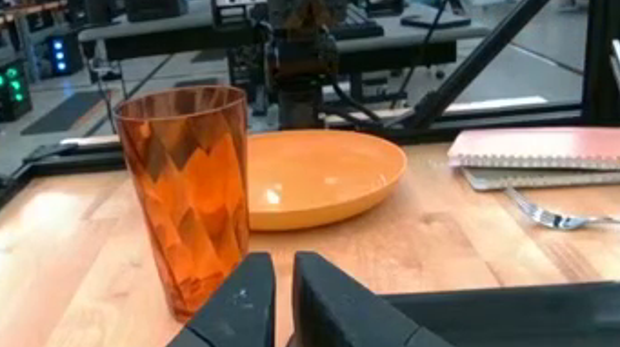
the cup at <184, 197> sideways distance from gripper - left: 3.9 cm
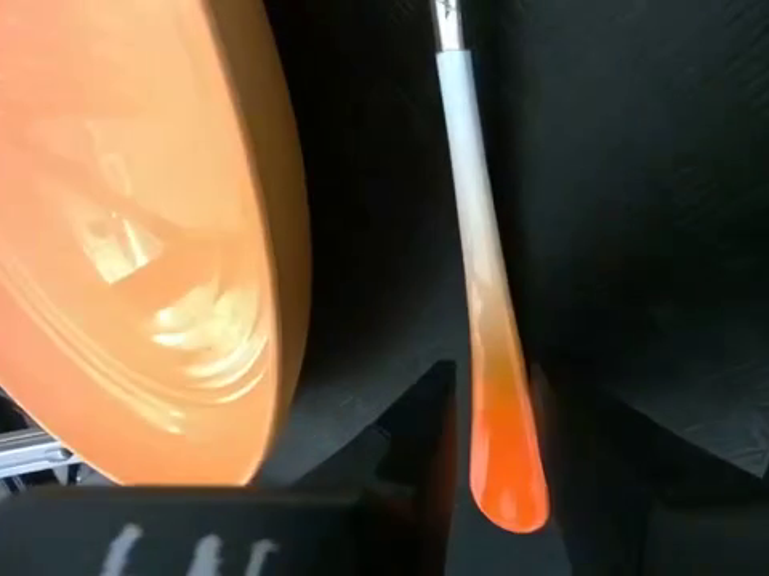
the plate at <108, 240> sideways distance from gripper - left: 12.3 cm
